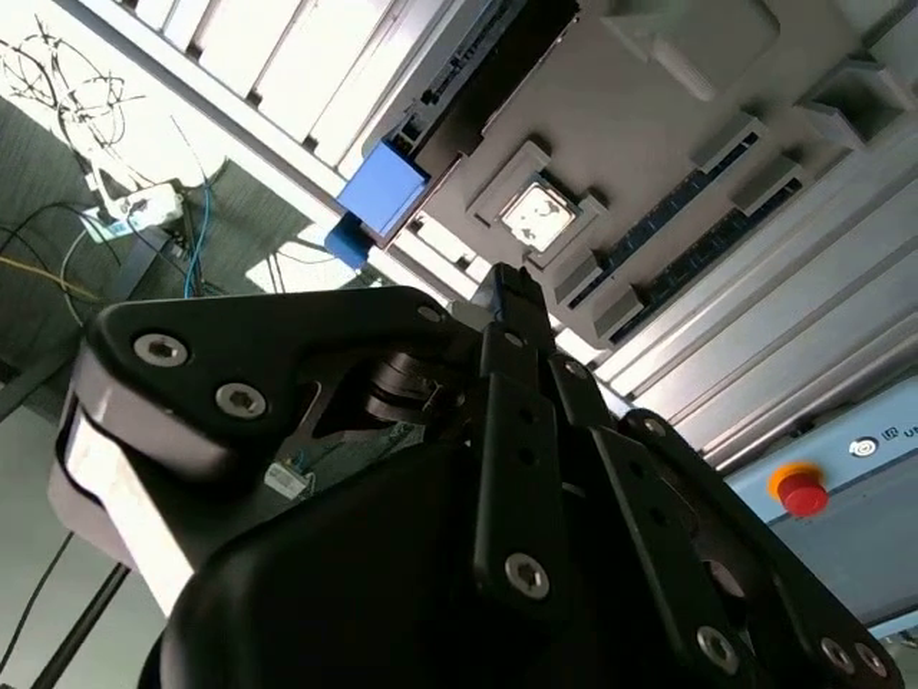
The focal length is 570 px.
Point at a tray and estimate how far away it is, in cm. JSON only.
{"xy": [646, 131], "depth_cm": 31.6}
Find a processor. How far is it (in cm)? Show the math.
Position in the image: (540, 213)
Endpoints: (516, 238), (557, 194)
Size in the image = √((557 − 516)² + (238 − 194)²) = 60 px
Actual size ≈ 3.5 cm
Distance = focal length × actual size / size in the image = 570 × 3.5 / 60 = 33.2 cm
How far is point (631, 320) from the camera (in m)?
0.35
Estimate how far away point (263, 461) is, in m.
0.08
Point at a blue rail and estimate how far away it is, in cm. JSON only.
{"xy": [380, 195], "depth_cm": 19.2}
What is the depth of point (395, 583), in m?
0.07
